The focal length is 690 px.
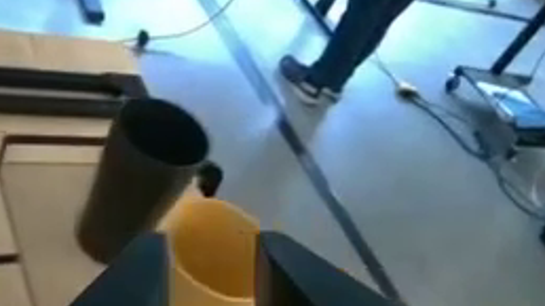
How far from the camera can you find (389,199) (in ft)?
9.965

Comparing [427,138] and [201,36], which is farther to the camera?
[427,138]

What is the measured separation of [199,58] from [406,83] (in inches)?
53.44

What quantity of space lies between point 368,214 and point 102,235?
239.5 cm

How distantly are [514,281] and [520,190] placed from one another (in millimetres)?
768

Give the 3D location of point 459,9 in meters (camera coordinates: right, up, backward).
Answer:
(1.349, 1.067, -5.359)

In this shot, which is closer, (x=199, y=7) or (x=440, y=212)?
(x=440, y=212)

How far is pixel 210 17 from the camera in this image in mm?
3511

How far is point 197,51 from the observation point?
3.197m

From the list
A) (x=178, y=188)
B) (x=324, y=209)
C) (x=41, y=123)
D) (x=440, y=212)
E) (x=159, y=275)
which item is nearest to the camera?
(x=159, y=275)

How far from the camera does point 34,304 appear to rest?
1.654ft

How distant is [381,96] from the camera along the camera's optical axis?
147.37 inches

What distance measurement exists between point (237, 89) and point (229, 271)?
2.666 meters

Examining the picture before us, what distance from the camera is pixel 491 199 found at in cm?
347.0

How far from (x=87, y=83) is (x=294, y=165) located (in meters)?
1.953

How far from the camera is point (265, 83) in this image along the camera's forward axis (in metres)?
3.287

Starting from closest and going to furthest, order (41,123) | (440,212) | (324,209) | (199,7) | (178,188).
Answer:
(178,188) → (41,123) → (324,209) → (440,212) → (199,7)

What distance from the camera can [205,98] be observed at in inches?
115.98

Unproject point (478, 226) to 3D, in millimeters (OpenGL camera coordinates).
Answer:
(882, -324, -3206)

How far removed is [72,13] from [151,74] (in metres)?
0.454

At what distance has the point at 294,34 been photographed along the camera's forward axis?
3.815 meters

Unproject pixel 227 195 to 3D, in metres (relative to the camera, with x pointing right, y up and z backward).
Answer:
(-0.176, -0.156, -2.542)

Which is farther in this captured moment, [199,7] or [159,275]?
[199,7]
